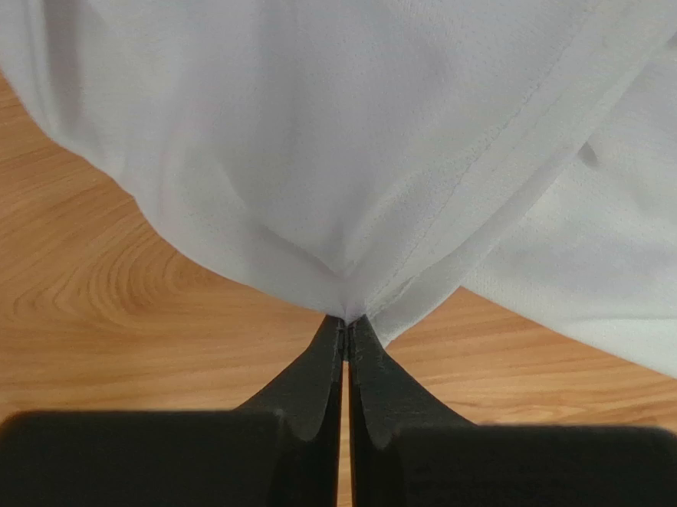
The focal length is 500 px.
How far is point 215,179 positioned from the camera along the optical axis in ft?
0.45

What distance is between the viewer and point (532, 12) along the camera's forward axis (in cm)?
11.7

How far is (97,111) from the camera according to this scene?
13.0 centimetres

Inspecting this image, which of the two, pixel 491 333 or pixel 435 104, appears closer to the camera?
pixel 435 104

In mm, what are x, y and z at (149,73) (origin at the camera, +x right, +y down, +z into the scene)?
(-48, -45, 126)

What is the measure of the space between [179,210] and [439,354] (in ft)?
0.35

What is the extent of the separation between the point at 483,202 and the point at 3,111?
13.3 centimetres

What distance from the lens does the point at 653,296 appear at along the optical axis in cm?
16.4

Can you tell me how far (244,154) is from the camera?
0.444 feet

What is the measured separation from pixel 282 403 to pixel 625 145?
0.400 feet

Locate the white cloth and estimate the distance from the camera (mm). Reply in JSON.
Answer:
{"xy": [336, 125], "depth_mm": 131}

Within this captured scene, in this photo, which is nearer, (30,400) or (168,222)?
(168,222)

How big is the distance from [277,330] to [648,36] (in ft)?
0.46

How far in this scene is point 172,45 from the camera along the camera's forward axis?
12.2cm

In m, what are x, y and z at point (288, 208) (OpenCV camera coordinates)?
(-0.014, -0.013, 0.141)

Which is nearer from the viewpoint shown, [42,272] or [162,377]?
[42,272]

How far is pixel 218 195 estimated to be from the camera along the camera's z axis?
0.14 meters

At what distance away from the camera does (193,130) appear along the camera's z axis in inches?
5.18
